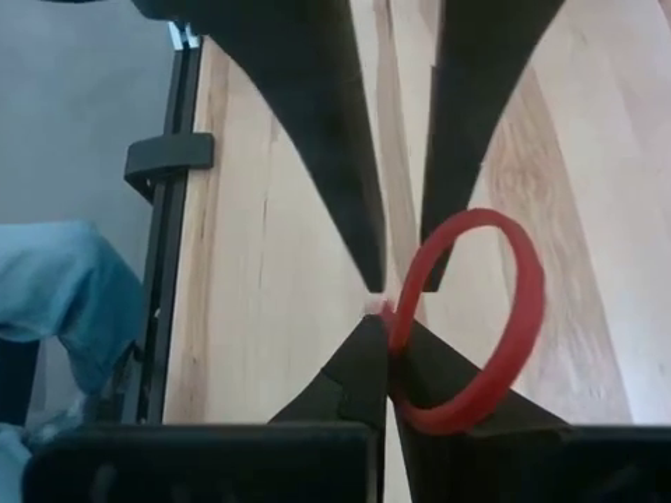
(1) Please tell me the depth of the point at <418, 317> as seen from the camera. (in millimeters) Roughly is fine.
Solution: approx. 239 mm
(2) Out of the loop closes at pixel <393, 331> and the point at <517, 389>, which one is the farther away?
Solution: the point at <517, 389>
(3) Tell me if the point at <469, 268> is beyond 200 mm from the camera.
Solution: yes
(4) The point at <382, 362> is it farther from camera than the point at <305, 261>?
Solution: no
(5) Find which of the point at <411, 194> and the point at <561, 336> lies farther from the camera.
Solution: the point at <411, 194>
